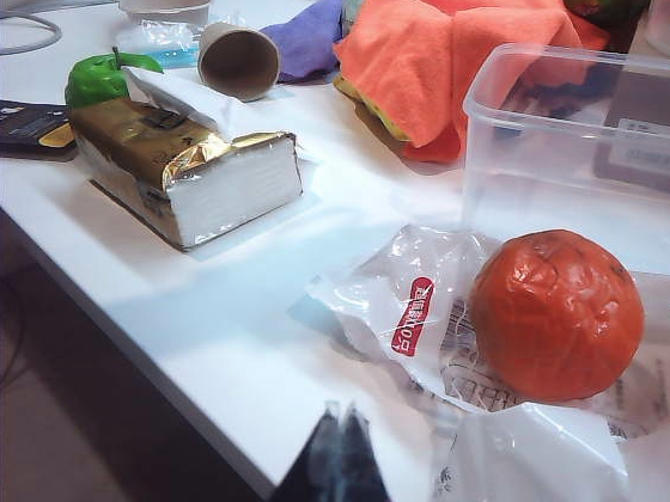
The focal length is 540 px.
1. how far to the box at (193, 184) from the fingertips
Reply in plain English.
Roughly 25.6 cm.
